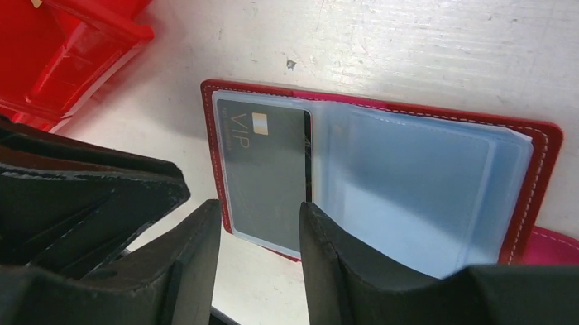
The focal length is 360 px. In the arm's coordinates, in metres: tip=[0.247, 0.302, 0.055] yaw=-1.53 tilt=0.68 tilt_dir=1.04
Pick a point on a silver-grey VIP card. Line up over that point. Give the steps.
Silver-grey VIP card: at (265, 131)
Going straight down, the gripper lands at: (305, 166)
Error right in the image: about -0.025 m
Error up in the image: about 0.012 m
Image right, in the arm's axes = (cos(yaw), sin(yaw)) = (cos(-1.53), sin(-1.53)) = (0.041, -0.999)
Image up, in the arm's axes = (-sin(yaw), cos(yaw)) = (0.999, 0.041)
Move = error right * image right + error up * image up = -0.025 * (0.041, -0.999) + 0.012 * (0.999, 0.041) = (0.011, 0.025) m
Target = tip + move = (0.247, 0.302) + (0.011, 0.025) = (0.258, 0.327) m
Distance to move = sqrt(0.011^2 + 0.025^2) = 0.027 m
Lined up to begin with (within 0.02 m)? 0.027 >= 0.02, so no
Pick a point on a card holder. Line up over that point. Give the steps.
Card holder: at (428, 179)
Going straight down, the gripper lands at: (305, 166)
Error right in the image: about 0.056 m
Error up in the image: about 0.013 m, after correcting for the viewing angle (in raw pixels, the point is below the landing spot)
Image right, in the arm's axes = (cos(yaw), sin(yaw)) = (cos(-1.53), sin(-1.53)) = (0.041, -0.999)
Image up, in the arm's axes = (-sin(yaw), cos(yaw)) = (0.999, 0.041)
Move = error right * image right + error up * image up = 0.056 * (0.041, -0.999) + 0.013 * (0.999, 0.041) = (0.015, -0.055) m
Target = tip + move = (0.247, 0.302) + (0.015, -0.055) = (0.262, 0.247) m
Distance to move = sqrt(0.015^2 + (-0.055)^2) = 0.057 m
Lined up to begin with (within 0.02 m)? 0.057 >= 0.02, so no
